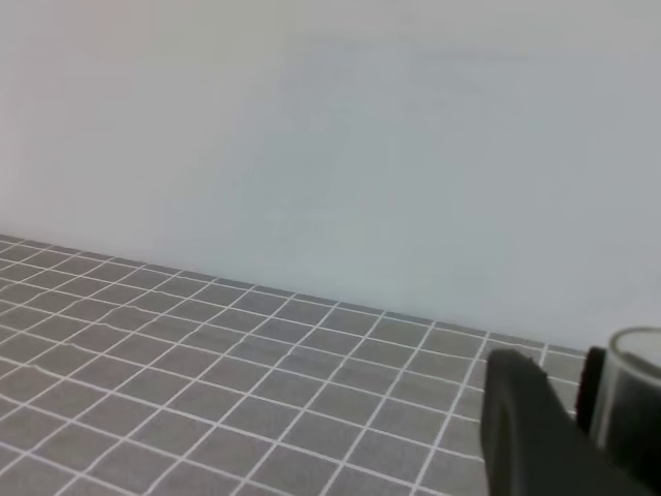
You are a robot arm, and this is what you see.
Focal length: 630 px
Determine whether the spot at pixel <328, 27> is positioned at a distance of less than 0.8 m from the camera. yes
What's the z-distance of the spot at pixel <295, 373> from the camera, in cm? roughly 48.0 cm
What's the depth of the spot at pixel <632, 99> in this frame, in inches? roughly 17.1 in
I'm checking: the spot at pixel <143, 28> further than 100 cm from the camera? no
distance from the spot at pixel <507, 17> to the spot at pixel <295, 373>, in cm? roughly 30.1 cm
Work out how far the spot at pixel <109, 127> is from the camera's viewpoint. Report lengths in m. roughly 0.644 m
